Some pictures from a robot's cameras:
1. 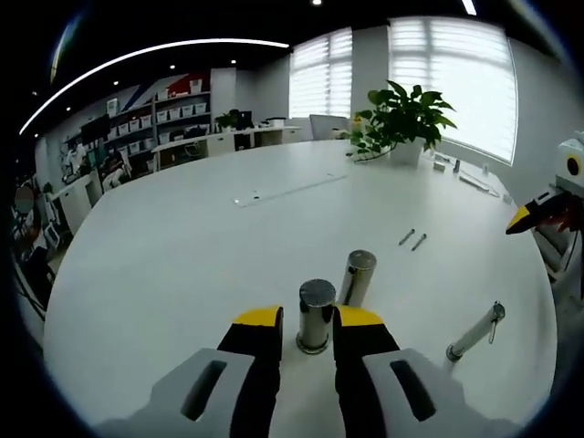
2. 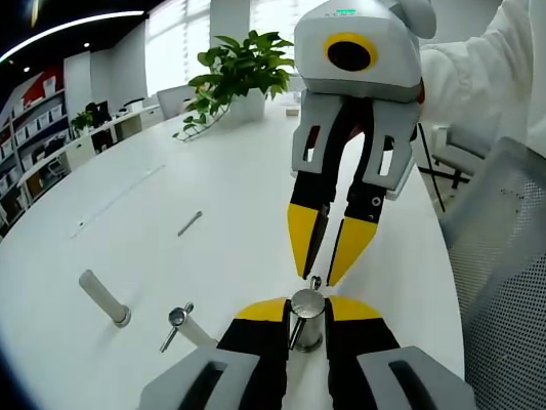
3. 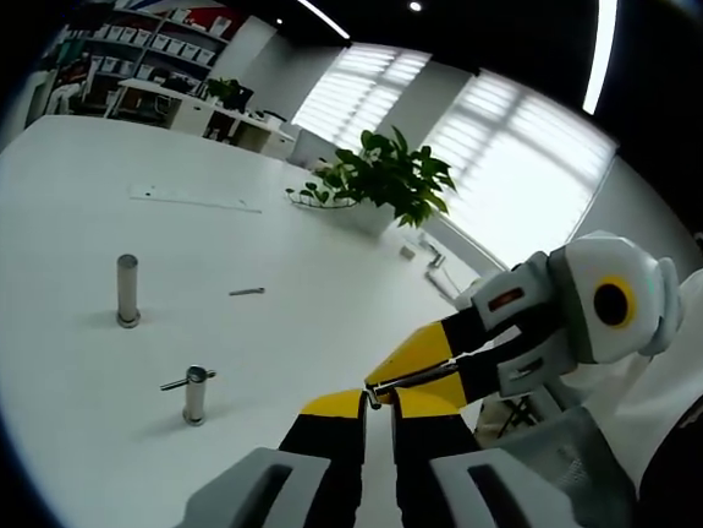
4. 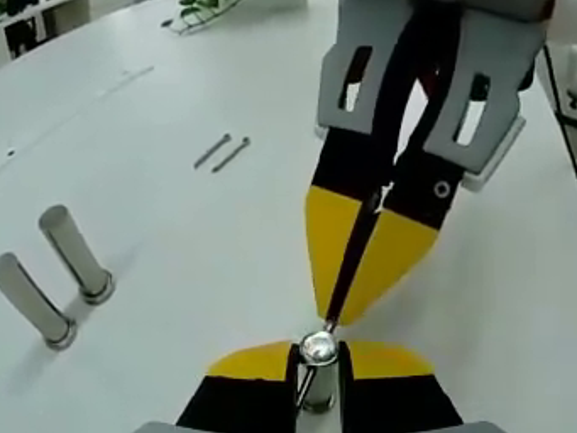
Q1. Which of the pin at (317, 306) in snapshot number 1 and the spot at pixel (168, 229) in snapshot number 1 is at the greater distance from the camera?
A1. The spot at pixel (168, 229) in snapshot number 1.

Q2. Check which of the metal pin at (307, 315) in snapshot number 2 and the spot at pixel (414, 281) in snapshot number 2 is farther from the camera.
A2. The spot at pixel (414, 281) in snapshot number 2.

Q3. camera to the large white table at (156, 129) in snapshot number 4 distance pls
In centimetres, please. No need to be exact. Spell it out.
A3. Thirty-four centimetres.

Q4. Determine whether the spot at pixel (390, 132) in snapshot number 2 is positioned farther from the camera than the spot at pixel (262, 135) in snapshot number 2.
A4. Nope.

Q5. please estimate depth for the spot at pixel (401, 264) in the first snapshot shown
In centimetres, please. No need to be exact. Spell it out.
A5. Twenty-one centimetres.

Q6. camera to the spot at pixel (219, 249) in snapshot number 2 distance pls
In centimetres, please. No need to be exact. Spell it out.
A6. Twenty-four centimetres.

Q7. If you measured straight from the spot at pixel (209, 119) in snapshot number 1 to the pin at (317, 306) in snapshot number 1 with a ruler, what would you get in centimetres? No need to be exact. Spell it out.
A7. Four hundred ninety-six centimetres.

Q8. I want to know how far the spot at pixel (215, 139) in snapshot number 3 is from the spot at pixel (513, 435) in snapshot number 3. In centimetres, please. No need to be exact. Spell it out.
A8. Four hundred two centimetres.

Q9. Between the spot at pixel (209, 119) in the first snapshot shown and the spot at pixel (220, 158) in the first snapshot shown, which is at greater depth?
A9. The spot at pixel (209, 119) in the first snapshot shown.

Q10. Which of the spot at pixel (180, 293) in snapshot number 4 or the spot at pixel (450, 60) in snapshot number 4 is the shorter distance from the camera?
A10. The spot at pixel (450, 60) in snapshot number 4.

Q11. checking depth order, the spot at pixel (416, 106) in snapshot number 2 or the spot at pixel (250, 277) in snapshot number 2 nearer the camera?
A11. The spot at pixel (416, 106) in snapshot number 2.

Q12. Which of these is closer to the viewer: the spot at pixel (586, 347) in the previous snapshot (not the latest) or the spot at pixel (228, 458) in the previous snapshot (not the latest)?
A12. The spot at pixel (586, 347) in the previous snapshot (not the latest).

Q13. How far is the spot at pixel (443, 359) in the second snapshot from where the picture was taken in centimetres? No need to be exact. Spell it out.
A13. Ten centimetres.

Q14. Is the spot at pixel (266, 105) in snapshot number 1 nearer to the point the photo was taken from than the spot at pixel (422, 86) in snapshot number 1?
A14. Nope.

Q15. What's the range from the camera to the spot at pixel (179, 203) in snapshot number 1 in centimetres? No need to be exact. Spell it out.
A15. Thirty-four centimetres.

